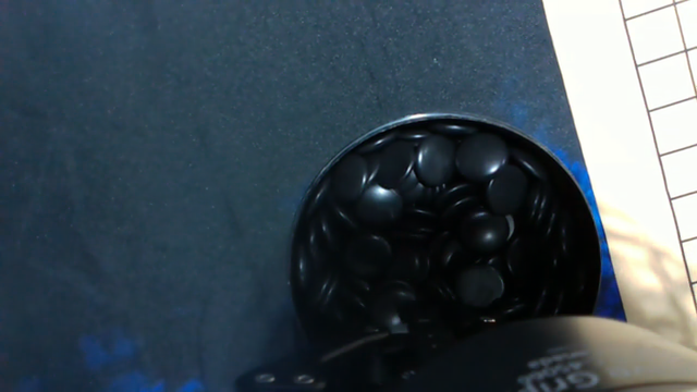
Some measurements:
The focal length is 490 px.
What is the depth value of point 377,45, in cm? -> 24.4
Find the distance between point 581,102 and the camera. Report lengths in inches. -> 9.5
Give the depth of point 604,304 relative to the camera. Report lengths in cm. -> 25.5
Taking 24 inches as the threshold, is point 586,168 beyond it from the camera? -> no
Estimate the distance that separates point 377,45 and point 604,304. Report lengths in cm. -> 17.6
